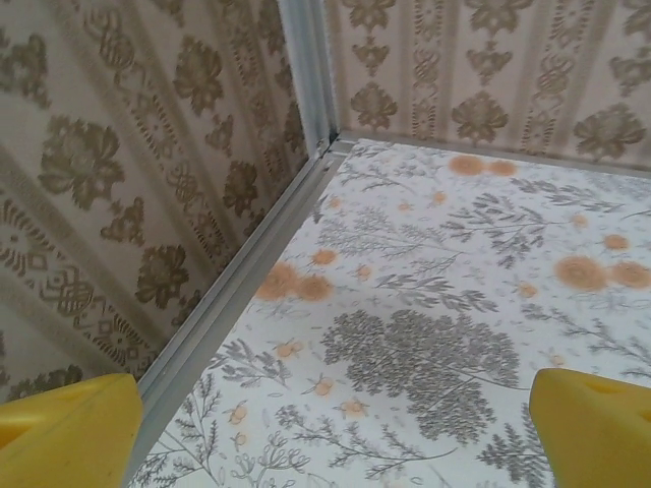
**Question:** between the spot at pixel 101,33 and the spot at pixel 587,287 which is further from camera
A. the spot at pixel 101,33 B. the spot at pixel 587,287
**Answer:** B

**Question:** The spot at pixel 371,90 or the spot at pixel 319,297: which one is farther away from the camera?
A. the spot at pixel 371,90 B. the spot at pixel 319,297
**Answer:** A

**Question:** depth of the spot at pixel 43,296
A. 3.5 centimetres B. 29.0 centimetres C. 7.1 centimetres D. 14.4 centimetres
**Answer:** B

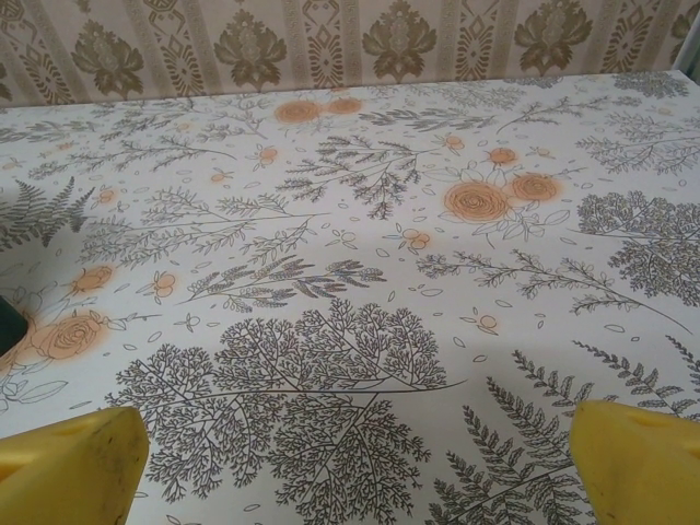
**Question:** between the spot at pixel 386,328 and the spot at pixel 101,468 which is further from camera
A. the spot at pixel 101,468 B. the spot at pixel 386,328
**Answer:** B

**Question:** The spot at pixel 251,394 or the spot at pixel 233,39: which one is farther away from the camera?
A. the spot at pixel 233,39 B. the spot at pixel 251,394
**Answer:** A

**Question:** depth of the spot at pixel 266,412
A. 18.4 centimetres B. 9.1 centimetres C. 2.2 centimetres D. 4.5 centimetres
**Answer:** A

